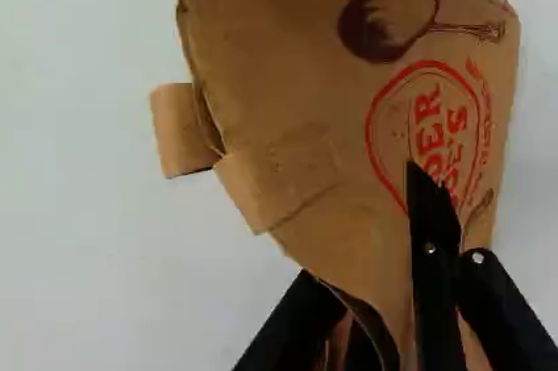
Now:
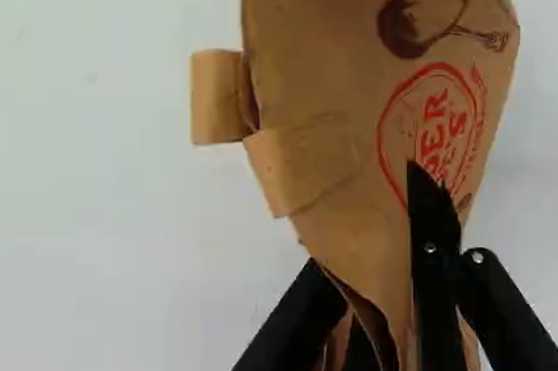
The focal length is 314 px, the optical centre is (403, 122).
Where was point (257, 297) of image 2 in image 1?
[223, 336]
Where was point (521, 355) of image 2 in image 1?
on the gripper
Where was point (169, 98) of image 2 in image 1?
[105, 88]
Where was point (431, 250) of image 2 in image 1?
on the gripper
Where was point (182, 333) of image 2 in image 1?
out of view
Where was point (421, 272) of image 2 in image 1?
on the gripper
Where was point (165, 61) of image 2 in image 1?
[99, 41]
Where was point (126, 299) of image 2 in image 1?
[68, 333]
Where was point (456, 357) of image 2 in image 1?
on the gripper
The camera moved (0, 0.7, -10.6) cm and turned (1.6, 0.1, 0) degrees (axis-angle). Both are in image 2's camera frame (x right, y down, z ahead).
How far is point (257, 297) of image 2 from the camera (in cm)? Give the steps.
In image 1: (223, 336)
Lens distortion: small
Without the rotation = (223, 336) rotated by (-1.6, -0.1, 0) degrees = (219, 349)
Shift in y = 349 - 297 = 52 px
Pixels from centre = 349 - 122 = 227 px
Depth = (focal length * move down - pixels from centre * move ahead) / shift = (314 * 0.7 - 227 * (-10.6)) / 52 = (219.8 - (-2406.2)) / 52 = 2626 / 52 = 50.5 cm
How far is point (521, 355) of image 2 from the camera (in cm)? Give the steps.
In image 1: it moves with the camera, so can't triangulate
Estimated depth: about 9.1 cm
